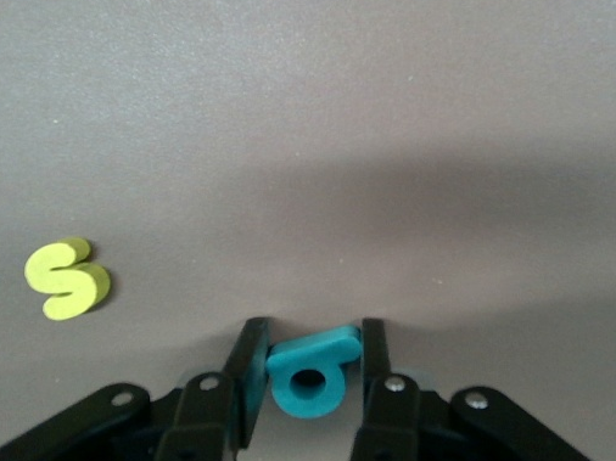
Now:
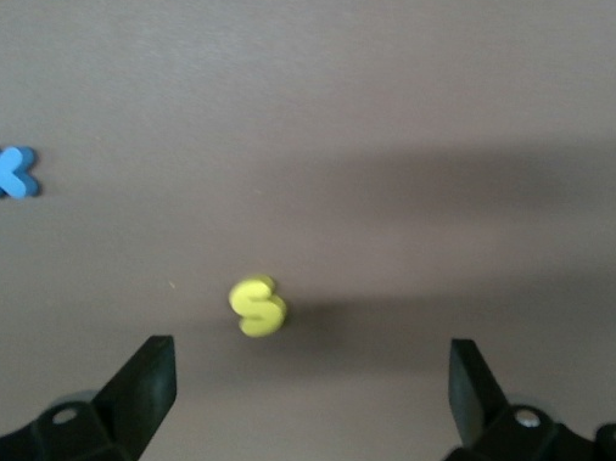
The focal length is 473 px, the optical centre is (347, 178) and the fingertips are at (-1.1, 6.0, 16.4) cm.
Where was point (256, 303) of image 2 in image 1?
[59, 272]
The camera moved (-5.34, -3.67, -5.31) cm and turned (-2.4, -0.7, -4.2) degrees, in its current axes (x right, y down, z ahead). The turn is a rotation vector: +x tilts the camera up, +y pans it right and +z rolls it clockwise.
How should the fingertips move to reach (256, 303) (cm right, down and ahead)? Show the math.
Same point in image 1: (59, 272)
Lens distortion: small
With the camera's turn undone = (59, 272) rotated by (2.4, 0.7, 4.2) degrees = (63, 230)
Shift in x = 63 - 256 = -193 px
Pixels from centre = 63 - 347 = -284 px
Depth = (focal length * move right - pixels from centre * move ahead) / shift = (473 * (-5.34) - (-284) * (-5.31)) / (-193) = (-2525.82 - 1508.04) / (-193) = -4033.86 / (-193) = 20.9 cm
Right of the camera = (x - centre x) * depth / focal length = (256 - 347) * 20.9 / 473 = -4.0 cm
Down from the camera = (y - centre y) * depth / focal length = (303 - 178) * 20.9 / 473 = 5.5 cm
Offset = (right, down, depth) - fingertips = (-4.0, 5.5, 20.9) - (-1.1, 6.0, 16.4) = (-2.9, -0.5, 4.5) cm
Between the fingers? no
